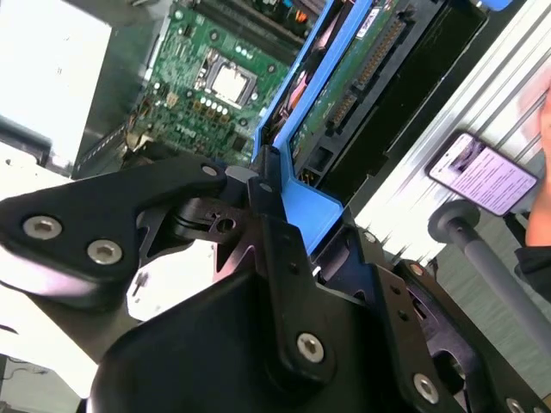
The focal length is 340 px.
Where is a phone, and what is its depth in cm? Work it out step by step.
Pixel: (467, 167)
Endpoints: (466, 198), (497, 151)
Size in the image = √((497 − 466)² + (198 − 151)²) = 56 px
Actual size ≈ 7.7 cm
Depth = focal length × actual size ÷ size in the image = 340 × 7.7 ÷ 56 = 46.8 cm
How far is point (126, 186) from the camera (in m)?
0.086
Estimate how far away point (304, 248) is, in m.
0.093
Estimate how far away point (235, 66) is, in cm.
40.0
